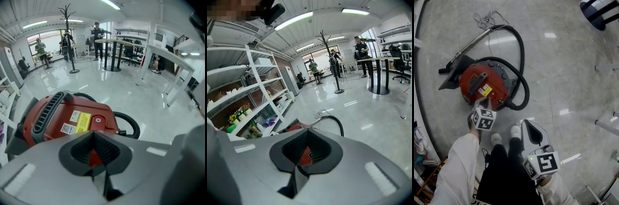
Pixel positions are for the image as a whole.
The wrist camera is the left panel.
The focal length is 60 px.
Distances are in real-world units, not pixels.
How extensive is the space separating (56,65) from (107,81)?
2.788 meters

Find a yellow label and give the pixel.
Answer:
[83,121]

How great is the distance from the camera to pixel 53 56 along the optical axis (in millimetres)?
2882

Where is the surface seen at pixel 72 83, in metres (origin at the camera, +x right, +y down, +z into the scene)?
(-0.533, -0.339, 0.972)

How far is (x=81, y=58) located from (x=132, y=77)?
355.3 centimetres

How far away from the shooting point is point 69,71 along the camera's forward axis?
1445 millimetres

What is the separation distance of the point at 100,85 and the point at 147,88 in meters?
0.938

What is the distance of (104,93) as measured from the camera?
833 millimetres

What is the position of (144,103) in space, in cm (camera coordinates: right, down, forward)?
(58.2, 1.7, 77.3)

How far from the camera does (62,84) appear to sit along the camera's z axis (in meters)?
0.959

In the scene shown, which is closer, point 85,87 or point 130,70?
point 85,87

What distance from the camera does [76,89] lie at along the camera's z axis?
869 millimetres

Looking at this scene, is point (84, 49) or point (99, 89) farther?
point (84, 49)

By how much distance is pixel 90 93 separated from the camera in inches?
32.41

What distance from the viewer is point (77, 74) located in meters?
1.256

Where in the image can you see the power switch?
[97, 119]

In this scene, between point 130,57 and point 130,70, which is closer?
point 130,70

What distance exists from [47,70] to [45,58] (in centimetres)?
75.0

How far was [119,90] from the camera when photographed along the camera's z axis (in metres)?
0.920
